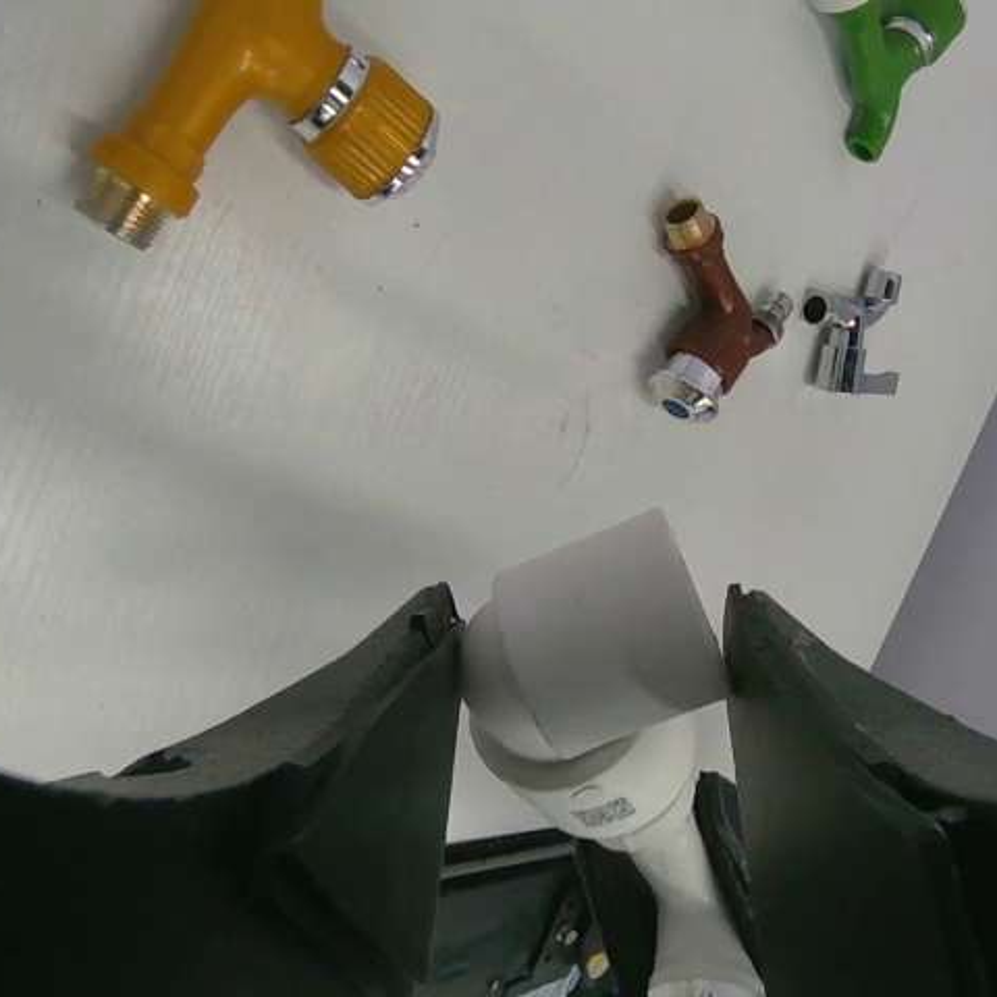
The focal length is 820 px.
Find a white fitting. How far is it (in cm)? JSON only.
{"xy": [590, 649], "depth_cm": 12.7}
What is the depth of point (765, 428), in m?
0.51
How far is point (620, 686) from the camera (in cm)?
12.7
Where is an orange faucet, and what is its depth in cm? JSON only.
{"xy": [364, 123], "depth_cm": 23.9}
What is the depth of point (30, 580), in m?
0.25
